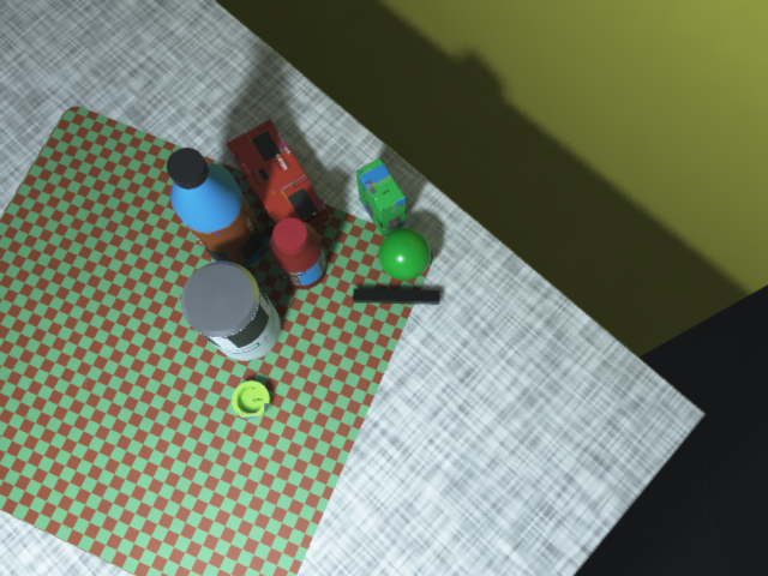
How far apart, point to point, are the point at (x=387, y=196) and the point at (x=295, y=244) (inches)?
4.0
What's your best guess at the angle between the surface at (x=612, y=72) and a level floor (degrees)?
90
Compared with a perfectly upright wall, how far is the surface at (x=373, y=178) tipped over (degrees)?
90
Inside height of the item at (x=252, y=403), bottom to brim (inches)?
0.5
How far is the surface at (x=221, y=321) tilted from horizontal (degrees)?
0
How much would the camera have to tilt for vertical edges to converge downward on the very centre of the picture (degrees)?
16
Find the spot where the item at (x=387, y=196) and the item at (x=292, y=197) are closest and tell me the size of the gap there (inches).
1.5
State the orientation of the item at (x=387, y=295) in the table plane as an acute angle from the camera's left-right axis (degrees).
2
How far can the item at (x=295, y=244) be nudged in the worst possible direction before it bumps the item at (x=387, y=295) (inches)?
1.3
